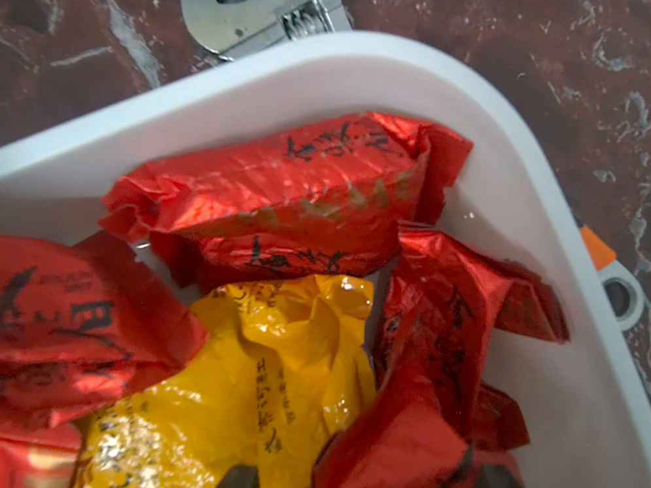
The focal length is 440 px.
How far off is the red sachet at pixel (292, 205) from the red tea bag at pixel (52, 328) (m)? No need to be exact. Straight line: 0.06 metres.
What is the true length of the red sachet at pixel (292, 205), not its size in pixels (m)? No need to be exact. Estimated 0.09 metres.
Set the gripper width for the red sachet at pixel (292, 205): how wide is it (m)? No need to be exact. Just about 0.04 metres.
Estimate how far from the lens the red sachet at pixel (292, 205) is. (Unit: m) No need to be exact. Its depth is about 0.11 metres.
